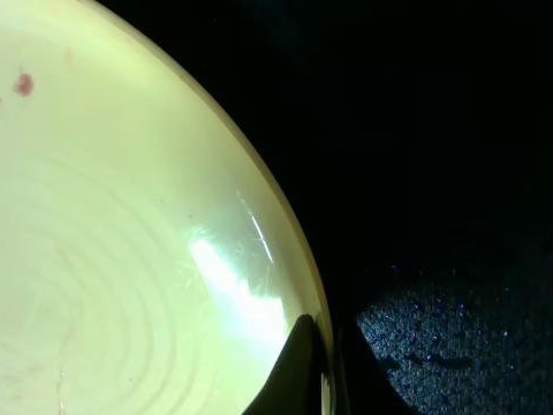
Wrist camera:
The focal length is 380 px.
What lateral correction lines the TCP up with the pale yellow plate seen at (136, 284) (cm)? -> 4.9 centimeters to the left
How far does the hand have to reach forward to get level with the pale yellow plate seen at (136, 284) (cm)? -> 1.1 centimeters
